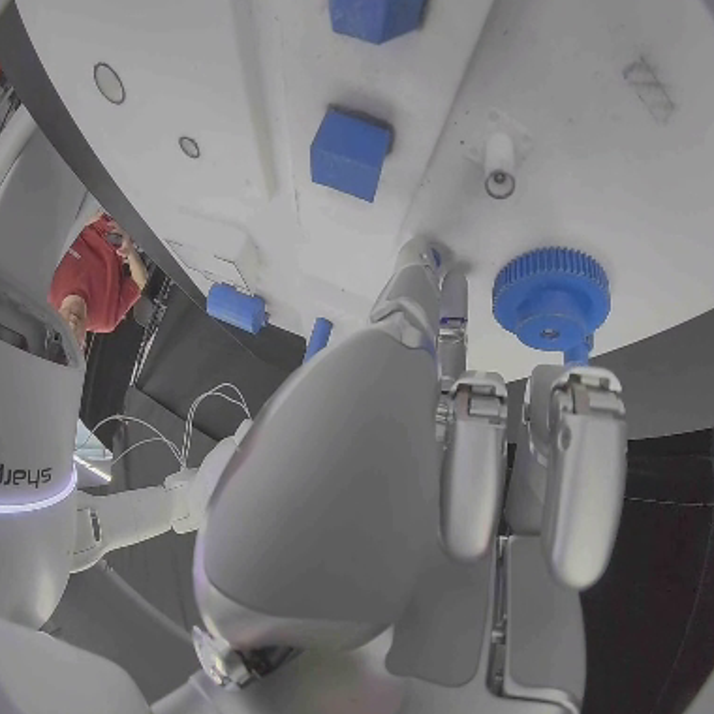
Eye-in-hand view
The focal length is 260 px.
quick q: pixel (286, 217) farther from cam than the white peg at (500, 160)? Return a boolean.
True
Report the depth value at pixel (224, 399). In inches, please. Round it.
43 in from the camera.
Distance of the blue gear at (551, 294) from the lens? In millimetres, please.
Roughly 94 mm.
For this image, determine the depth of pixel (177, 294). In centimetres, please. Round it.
130 cm or so.
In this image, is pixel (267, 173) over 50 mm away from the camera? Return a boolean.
True
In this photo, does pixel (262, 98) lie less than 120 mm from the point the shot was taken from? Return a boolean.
True
